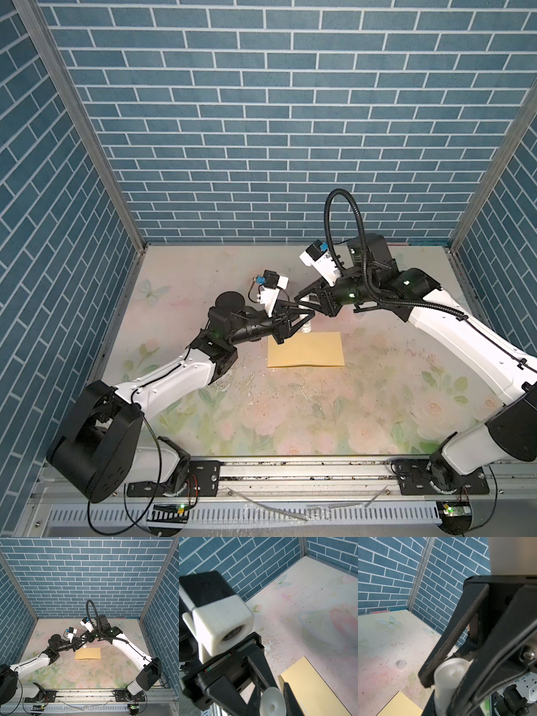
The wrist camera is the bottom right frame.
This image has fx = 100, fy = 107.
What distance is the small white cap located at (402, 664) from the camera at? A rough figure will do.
37 centimetres, roughly.
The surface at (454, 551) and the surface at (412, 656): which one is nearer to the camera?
The surface at (412, 656) is closer.
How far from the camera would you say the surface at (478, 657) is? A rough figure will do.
Somewhere near 5 centimetres.
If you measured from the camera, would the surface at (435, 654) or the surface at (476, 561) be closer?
Looks like the surface at (435, 654).
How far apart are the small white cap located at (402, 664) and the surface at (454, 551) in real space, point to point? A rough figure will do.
About 63 centimetres.
